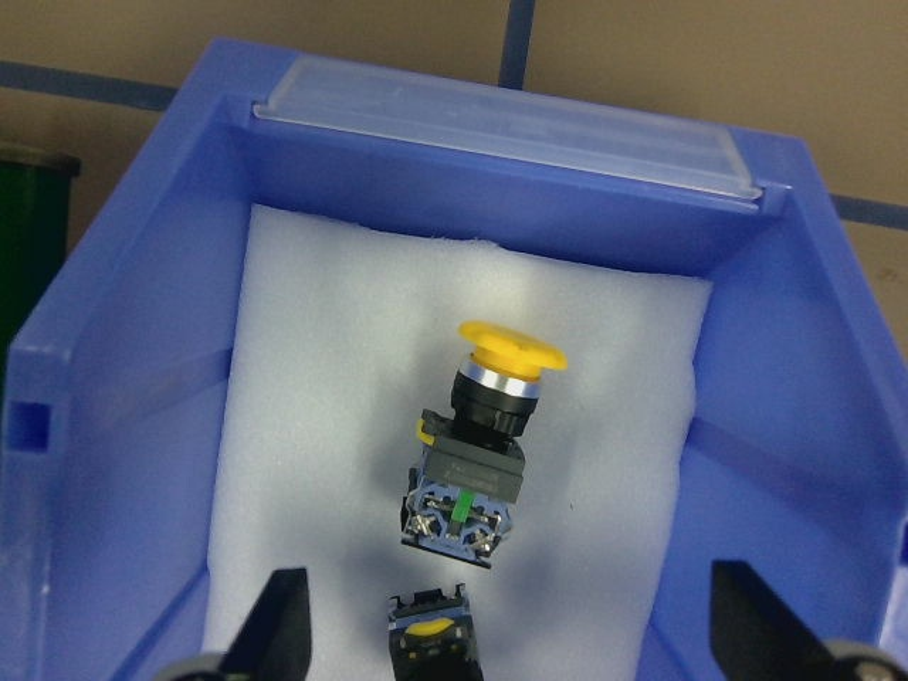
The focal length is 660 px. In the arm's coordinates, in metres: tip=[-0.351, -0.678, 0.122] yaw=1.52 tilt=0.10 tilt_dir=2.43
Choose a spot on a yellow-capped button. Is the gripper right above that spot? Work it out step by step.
Yellow-capped button: at (488, 434)
Spot straight below the gripper: (485, 516)
Offset right in the image ≈ 0.003 m
Offset up in the image ≈ 0.026 m
Image right, in the arm's axes = (cos(yaw), sin(yaw)) = (cos(1.52), sin(1.52)) = (0.051, 0.999)
Image up, in the arm's axes = (-sin(yaw), cos(yaw)) = (-0.999, 0.051)
Move = offset right × image right + offset up × image up = 0.003 × (0.051, 0.999) + 0.026 × (-0.999, 0.051) = (-0.026, 0.004) m
Goal = tip + move = (-0.351, -0.678) + (-0.026, 0.004) = (-0.377, -0.674) m
Length of the move = √((-0.026)² + 0.004²) = 0.026 m
Lined up (within 0.02 m)? 0.026 ≥ 0.02, so no
